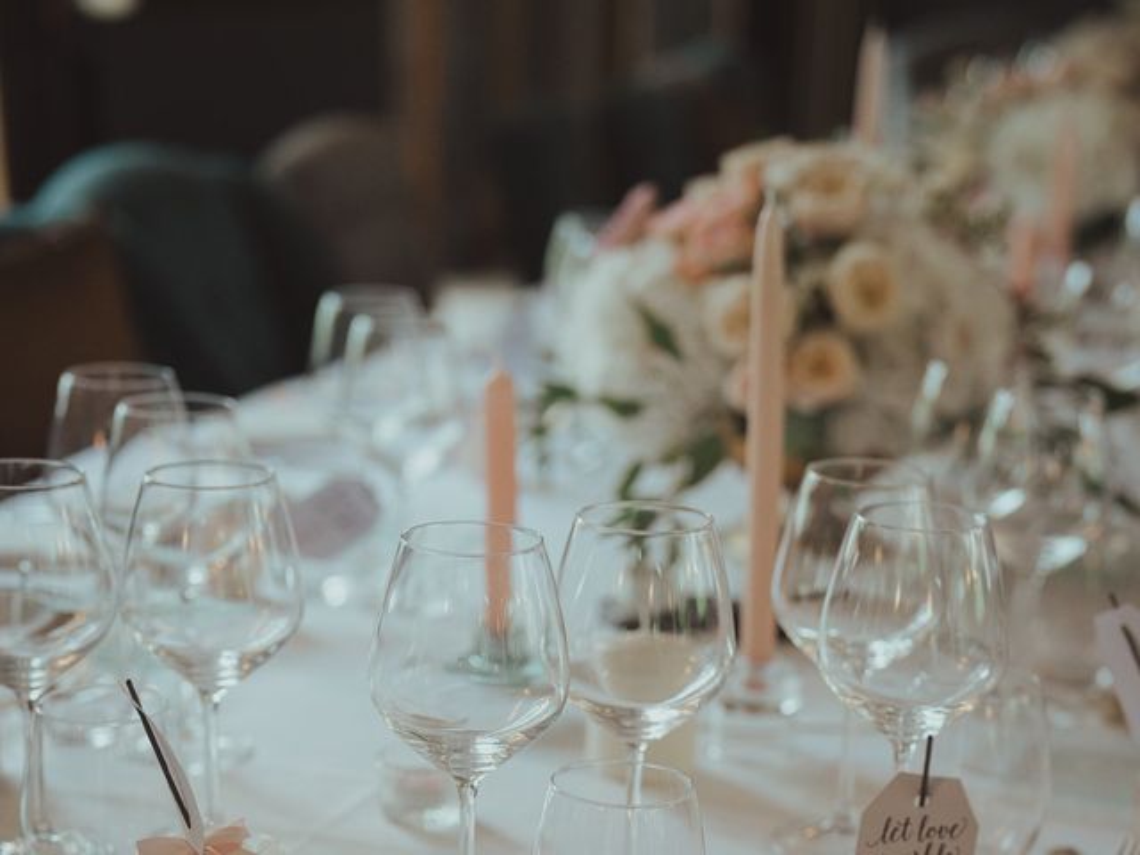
how wide would u say the flower arrangement @ 832,321 is
[feet] Tell me briefly. -> 1.1 feet wide.
Give me the longest visible dimension of the stemmed wine glass @ 212,581. [feet] Tell me briefly. -> 0.6 feet, roughly.
How wide do my fingers need to spread to hold the wine glass @ 814,576? [feet] Tell me briefly. -> It measures about 0.3 feet.
will need to grip the stemmed wine glass @ 212,581, how wide is it
[feet] Tell me briefly. -> Something like 0.3 feet.
